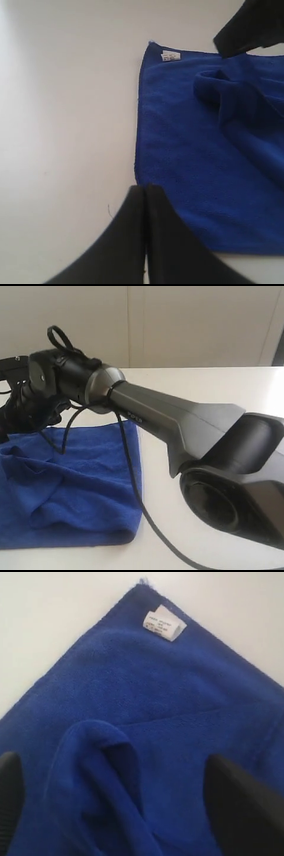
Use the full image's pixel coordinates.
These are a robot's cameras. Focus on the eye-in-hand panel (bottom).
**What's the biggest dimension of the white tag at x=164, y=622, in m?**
around 0.030 meters

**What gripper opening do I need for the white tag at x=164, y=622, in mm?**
around 20 millimeters

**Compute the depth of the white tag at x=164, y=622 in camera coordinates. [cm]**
around 23.1 centimeters

